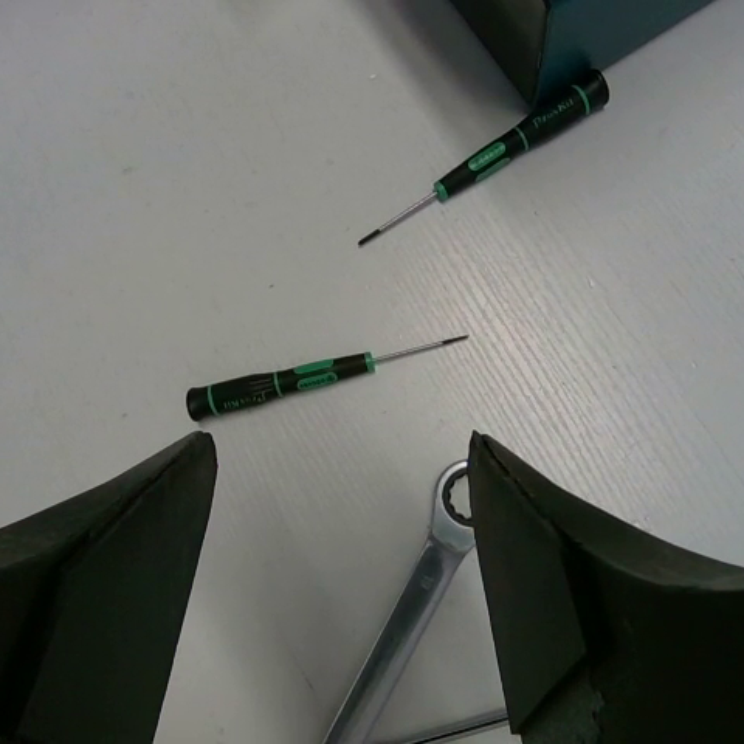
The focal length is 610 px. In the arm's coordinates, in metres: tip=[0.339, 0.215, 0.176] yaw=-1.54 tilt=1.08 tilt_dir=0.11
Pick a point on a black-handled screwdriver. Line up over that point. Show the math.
Black-handled screwdriver: at (588, 96)
Where the gripper would land: (399, 472)
Error right in the image ≈ 0.099 m
Error up in the image ≈ 0.187 m
Image right, in the arm's axes = (cos(yaw), sin(yaw)) = (cos(-1.54), sin(-1.54)) = (0.031, -1.000)
Image up, in the arm's axes = (-sin(yaw), cos(yaw)) = (1.000, 0.031)
Move = error right × image right + error up × image up = 0.099 × (0.031, -1.000) + 0.187 × (1.000, 0.031) = (0.190, -0.093) m
New position = tip + move = (0.339, 0.215) + (0.190, -0.093) = (0.529, 0.122) m
Distance to move = √(0.190² + (-0.093)²) = 0.212 m
Lined up before the move (within 0.02 m)? 0.212 ≥ 0.02, so no
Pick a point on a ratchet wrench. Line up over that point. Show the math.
Ratchet wrench: at (450, 541)
Where the gripper would land: (399, 472)
Error right in the image ≈ 0.025 m
Error up in the image ≈ -0.033 m
Image right, in the arm's axes = (cos(yaw), sin(yaw)) = (cos(-1.54), sin(-1.54)) = (0.031, -1.000)
Image up, in the arm's axes = (-sin(yaw), cos(yaw)) = (1.000, 0.031)
Move = error right × image right + error up × image up = 0.025 × (0.031, -1.000) + (-0.033) × (1.000, 0.031) = (-0.032, -0.026) m
New position = tip + move = (0.339, 0.215) + (-0.032, -0.026) = (0.307, 0.189) m
Distance to move = √((-0.032)² + (-0.026)²) = 0.041 m
Lined up before the move (within 0.02 m)? 0.041 ≥ 0.02, so no
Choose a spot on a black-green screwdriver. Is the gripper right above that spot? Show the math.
Black-green screwdriver: at (239, 394)
Where the gripper would land: (399, 472)
Error right in the image ≈ -0.082 m
Error up in the image ≈ 0.040 m
Image right, in the arm's axes = (cos(yaw), sin(yaw)) = (cos(-1.54), sin(-1.54)) = (0.031, -1.000)
Image up, in the arm's axes = (-sin(yaw), cos(yaw)) = (1.000, 0.031)
Move = error right × image right + error up × image up = -0.082 × (0.031, -1.000) + 0.040 × (1.000, 0.031) = (0.037, 0.083) m
New position = tip + move = (0.339, 0.215) + (0.037, 0.083) = (0.376, 0.298) m
Distance to move = √(0.037² + 0.083²) = 0.091 m
Lined up (within 0.02 m)? 0.091 ≥ 0.02, so no
